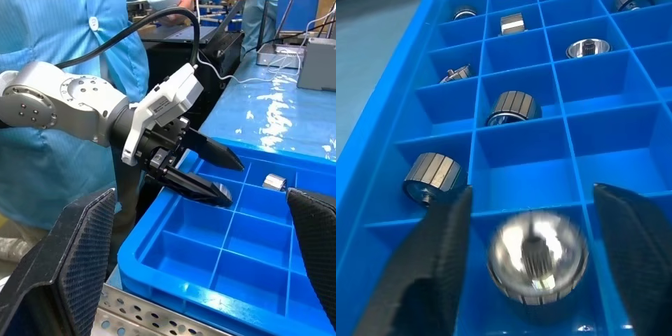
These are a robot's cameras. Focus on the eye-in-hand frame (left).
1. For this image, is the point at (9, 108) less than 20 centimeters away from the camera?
nope
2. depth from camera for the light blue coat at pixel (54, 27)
That's 34.9 centimeters.
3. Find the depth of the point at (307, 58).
I'd estimate 68.6 centimeters.
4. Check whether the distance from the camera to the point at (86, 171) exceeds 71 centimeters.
nope
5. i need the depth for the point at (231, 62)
83.1 centimeters, roughly.
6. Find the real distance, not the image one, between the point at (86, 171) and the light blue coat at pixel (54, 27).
Just about 22.2 centimeters.
